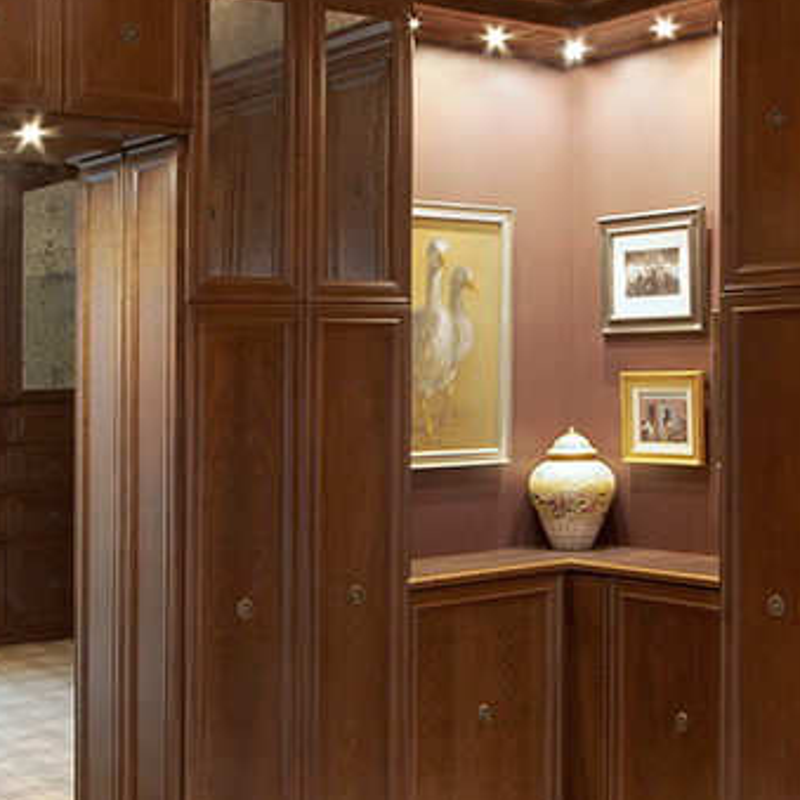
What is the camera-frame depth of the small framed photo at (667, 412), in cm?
497.7
